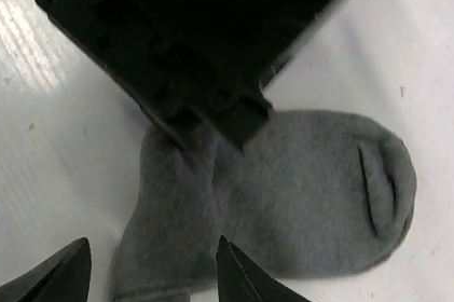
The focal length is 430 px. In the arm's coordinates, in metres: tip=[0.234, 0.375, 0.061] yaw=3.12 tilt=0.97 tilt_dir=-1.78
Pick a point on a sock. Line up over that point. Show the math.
Sock: at (310, 202)
Going straight down, the gripper lands at: (133, 246)
Gap right in the image ≈ 0.095 m
Gap up in the image ≈ 0.022 m
Image right, in the arm's axes = (cos(yaw), sin(yaw)) = (cos(3.12), sin(3.12)) = (-1.000, 0.022)
Image up, in the arm's axes = (-sin(yaw), cos(yaw)) = (-0.022, -1.000)
Move = gap right * image right + gap up * image up = 0.095 * (-1.000, 0.022) + 0.022 * (-0.022, -1.000) = (-0.095, -0.020) m
Goal = tip + move = (0.234, 0.375) + (-0.095, -0.020) = (0.139, 0.355) m
Distance to move = sqrt((-0.095)^2 + (-0.020)^2) = 0.097 m
Lined up already (within 0.02 m)? 0.097 >= 0.02, so no
